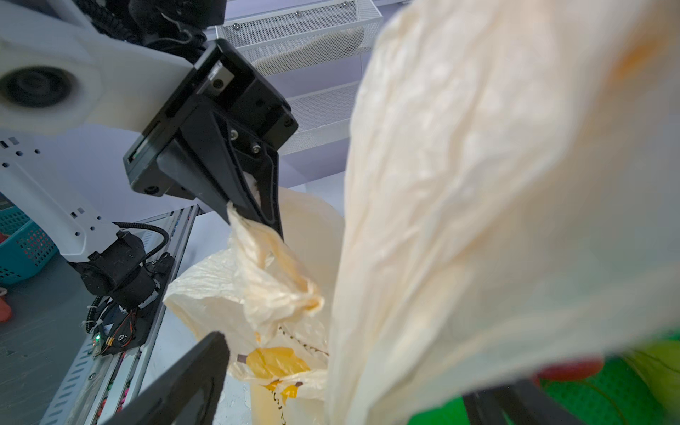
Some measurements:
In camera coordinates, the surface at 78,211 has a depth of 362 mm.
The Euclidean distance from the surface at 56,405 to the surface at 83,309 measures 185 mm.
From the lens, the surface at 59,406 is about 362 mm away.
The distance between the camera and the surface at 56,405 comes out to 362 mm.
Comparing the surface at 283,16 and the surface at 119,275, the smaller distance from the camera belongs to the surface at 119,275.
